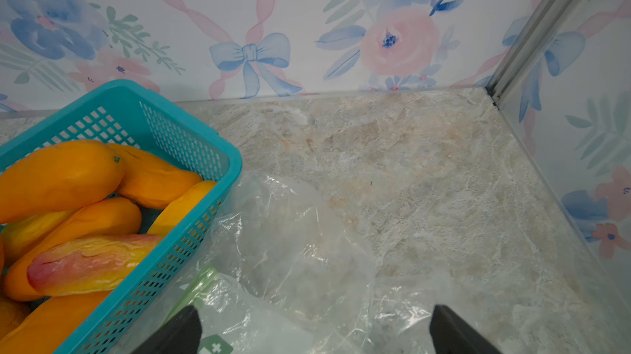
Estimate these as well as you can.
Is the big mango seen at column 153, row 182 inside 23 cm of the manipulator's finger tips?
No.

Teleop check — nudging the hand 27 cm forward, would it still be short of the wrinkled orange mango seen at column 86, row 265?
No.

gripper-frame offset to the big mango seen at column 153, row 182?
Left 23.3 cm, then down 6.5 cm, then forward 23.5 cm.

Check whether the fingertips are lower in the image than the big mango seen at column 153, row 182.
Yes.

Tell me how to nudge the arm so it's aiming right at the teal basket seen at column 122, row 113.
Left 30.1 cm, then up 0.9 cm.

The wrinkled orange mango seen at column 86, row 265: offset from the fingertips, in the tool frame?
Left 23.7 cm, then down 9.3 cm, then forward 11.7 cm.

